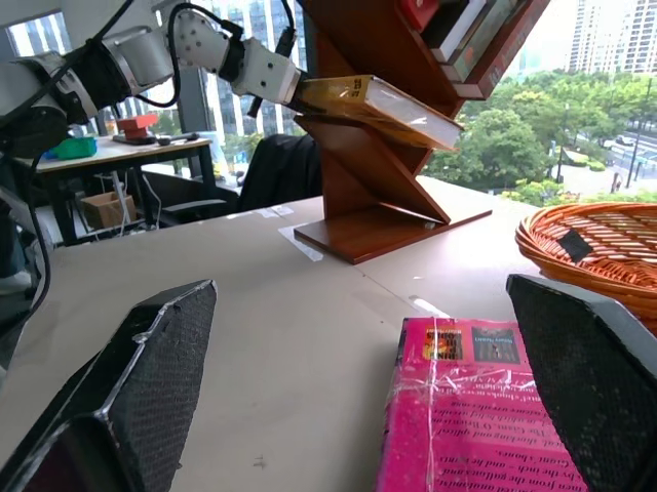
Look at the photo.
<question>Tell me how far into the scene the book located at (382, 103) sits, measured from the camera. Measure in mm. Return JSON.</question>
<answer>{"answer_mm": 430}</answer>
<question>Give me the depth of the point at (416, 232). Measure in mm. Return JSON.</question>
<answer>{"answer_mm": 621}</answer>
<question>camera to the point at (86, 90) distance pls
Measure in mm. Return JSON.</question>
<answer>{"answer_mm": 389}</answer>
